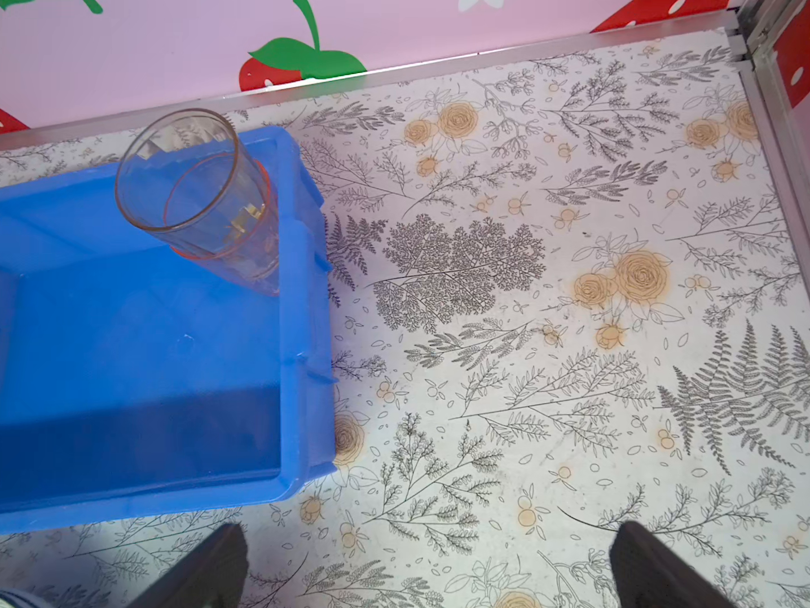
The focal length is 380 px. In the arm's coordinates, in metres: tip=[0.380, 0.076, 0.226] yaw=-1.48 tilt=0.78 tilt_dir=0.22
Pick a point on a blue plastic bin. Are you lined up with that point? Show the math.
Blue plastic bin: pixel (128, 504)
Spot straight below the gripper: (462, 485)
Error right in the image ≈ -0.195 m
Error up in the image ≈ -0.003 m
Image right, in the arm's axes = (cos(yaw), sin(yaw)) = (cos(-1.48), sin(-1.48)) = (0.091, -0.996)
Image up, in the arm's axes = (-sin(yaw), cos(yaw)) = (0.996, 0.091)
Move = error right × image right + error up × image up = -0.195 × (0.091, -0.996) + (-0.003) × (0.996, 0.091) = (-0.021, 0.194) m
Goal = tip + move = (0.380, 0.076) + (-0.021, 0.194) = (0.359, 0.270) m
Distance to move = √((-0.021)² + 0.194²) = 0.195 m
Lined up (within 0.02 m)? 0.195 ≥ 0.02, so no
